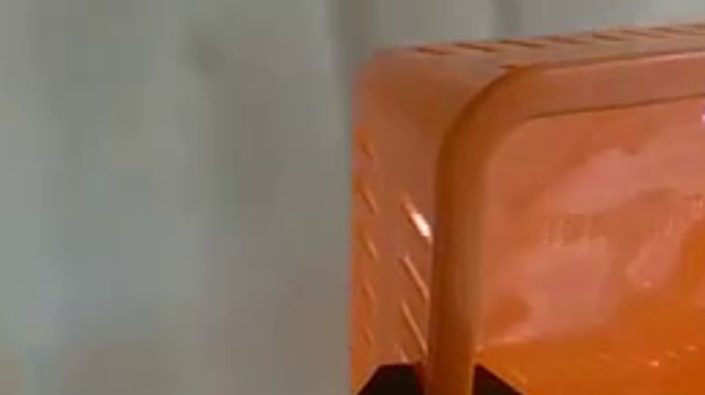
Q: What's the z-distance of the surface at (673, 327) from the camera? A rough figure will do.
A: around 19 cm
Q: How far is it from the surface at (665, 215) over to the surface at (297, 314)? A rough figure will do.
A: around 9 cm
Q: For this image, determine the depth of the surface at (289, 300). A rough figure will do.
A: around 22 cm
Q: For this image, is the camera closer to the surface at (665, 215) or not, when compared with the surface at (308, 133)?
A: yes
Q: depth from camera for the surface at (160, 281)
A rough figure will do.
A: around 22 cm
